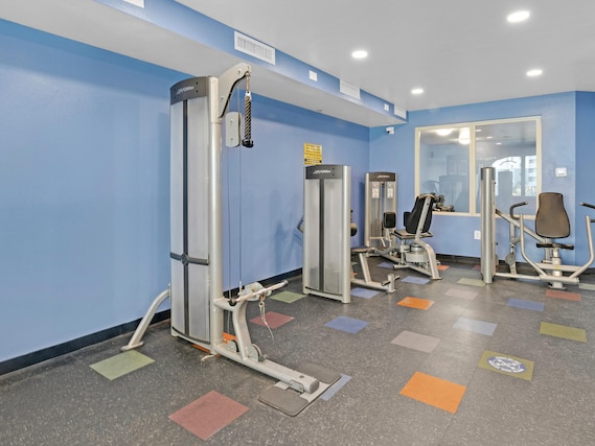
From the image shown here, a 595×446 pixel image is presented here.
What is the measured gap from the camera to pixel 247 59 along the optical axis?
3207 millimetres

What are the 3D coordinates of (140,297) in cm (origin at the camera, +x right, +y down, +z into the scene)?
(-137, 65, 314)

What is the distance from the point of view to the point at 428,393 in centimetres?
212

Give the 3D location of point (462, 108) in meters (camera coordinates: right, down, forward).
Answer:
(2.69, -1.87, 5.82)

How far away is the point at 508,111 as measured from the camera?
5421 mm

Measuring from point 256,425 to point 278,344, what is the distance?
39.5 inches

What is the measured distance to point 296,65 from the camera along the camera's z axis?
12.4ft

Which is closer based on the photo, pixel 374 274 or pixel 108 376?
pixel 108 376

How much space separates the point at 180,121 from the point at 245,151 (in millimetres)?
1518

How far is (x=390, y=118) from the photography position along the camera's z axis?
5.88 meters

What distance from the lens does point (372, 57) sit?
3.76 meters

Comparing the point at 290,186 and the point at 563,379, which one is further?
the point at 290,186

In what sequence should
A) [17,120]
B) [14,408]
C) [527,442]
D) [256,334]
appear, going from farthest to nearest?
[256,334] → [17,120] → [14,408] → [527,442]

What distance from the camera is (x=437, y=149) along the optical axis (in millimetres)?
6220

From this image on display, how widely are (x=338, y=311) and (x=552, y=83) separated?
4.01 m

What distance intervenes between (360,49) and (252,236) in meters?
2.35

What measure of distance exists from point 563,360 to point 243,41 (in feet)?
11.5

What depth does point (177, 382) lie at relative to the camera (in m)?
2.26

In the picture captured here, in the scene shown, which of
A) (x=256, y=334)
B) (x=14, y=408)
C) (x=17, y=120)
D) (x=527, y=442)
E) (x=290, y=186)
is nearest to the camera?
(x=527, y=442)

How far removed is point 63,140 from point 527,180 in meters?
5.85

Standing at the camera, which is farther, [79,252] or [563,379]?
[79,252]

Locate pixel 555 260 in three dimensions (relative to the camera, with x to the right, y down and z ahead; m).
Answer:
(3.26, 0.48, 4.50)

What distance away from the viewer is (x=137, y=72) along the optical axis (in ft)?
10.1
